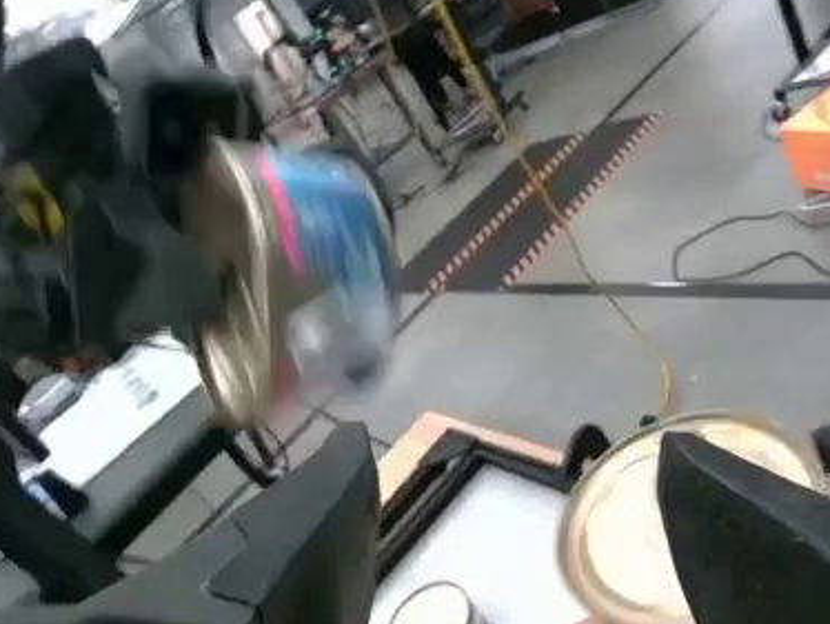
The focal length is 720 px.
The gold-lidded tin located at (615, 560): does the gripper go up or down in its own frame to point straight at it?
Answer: down
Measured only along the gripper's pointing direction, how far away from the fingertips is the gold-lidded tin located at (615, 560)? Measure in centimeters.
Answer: 9.4
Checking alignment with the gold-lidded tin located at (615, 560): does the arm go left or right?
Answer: right
